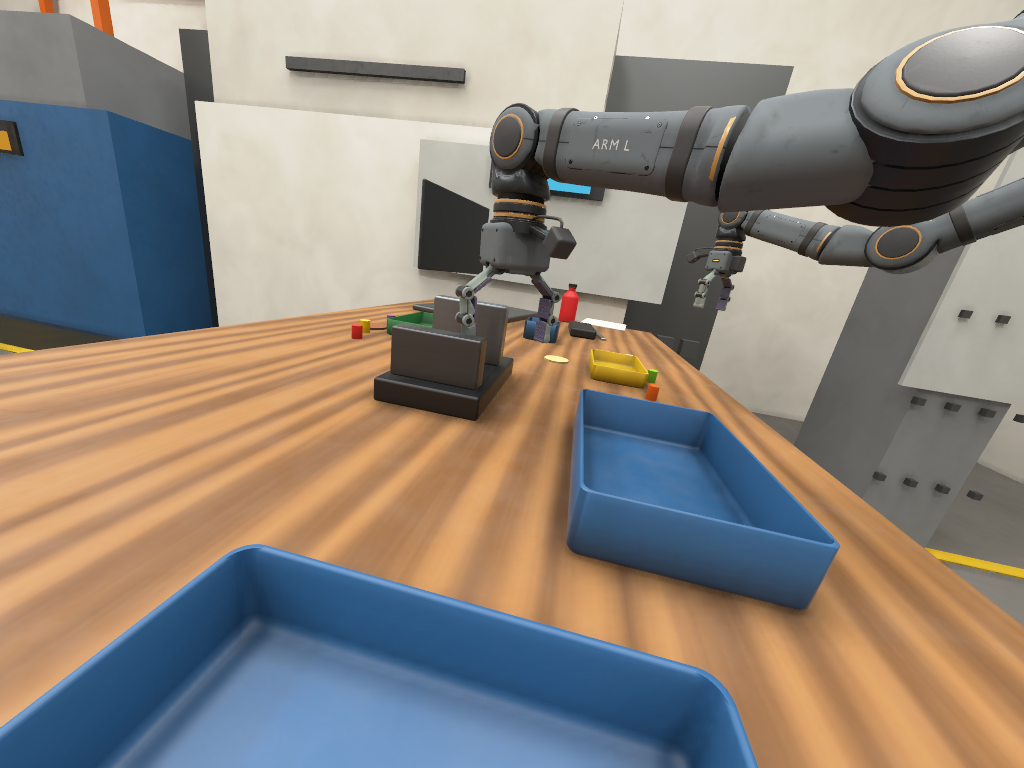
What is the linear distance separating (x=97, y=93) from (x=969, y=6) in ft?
19.42

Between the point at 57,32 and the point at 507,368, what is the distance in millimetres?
3501

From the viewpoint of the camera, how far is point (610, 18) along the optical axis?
155.6 cm

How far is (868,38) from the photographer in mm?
2770

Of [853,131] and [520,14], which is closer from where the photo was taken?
[853,131]

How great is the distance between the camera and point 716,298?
2061 mm

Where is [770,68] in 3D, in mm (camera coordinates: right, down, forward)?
(1256, -1532, 1742)

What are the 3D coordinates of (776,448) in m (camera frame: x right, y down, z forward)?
(0.344, 0.084, 0.466)

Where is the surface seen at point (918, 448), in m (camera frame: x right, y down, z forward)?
(1.855, 0.294, 1.637)

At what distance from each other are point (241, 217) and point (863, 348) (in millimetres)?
3550

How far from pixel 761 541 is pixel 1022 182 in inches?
32.18

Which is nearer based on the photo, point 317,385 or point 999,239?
point 317,385

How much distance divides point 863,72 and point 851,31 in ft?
1.02

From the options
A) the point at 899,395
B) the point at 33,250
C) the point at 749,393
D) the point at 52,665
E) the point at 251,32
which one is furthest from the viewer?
the point at 749,393

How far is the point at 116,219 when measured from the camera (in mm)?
2218

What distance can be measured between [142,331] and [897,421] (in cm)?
436.0

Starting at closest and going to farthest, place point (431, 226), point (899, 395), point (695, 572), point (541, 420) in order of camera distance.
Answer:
point (695, 572)
point (541, 420)
point (431, 226)
point (899, 395)

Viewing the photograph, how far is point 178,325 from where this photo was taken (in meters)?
2.62

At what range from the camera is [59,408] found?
12.48 inches

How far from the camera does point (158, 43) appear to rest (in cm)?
377.8

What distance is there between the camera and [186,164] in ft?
8.11

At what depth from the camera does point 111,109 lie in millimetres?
2197

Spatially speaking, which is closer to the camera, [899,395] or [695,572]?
[695,572]
